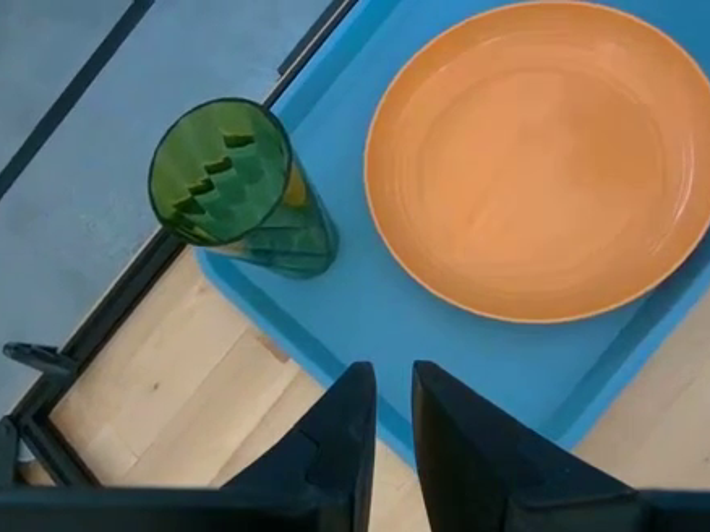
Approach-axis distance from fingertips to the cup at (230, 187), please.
262mm
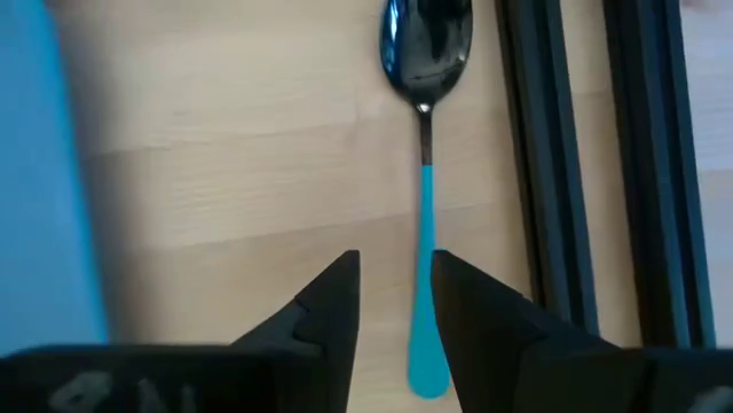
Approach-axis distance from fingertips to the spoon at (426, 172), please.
81mm
